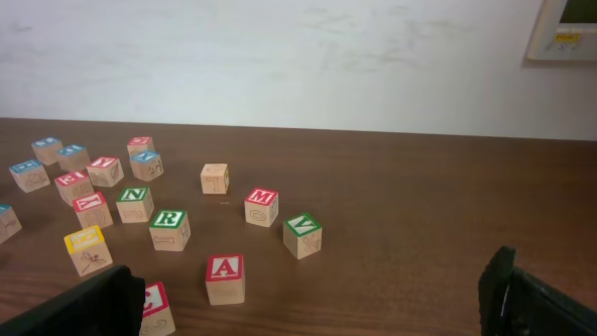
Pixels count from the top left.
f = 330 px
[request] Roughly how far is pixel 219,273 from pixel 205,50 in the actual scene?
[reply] Close to 42.3 cm.
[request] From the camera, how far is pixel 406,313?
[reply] I'd say 28.2 cm.
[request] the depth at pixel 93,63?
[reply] Depth: 59.1 cm.
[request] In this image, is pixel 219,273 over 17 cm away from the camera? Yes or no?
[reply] yes
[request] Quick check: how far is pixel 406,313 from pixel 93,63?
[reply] Approximately 64.7 cm.
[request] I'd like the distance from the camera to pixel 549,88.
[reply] Around 55.5 cm.
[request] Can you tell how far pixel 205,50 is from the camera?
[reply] Approximately 56.6 cm.
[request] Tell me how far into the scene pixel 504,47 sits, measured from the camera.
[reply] Maybe 52.8 cm.
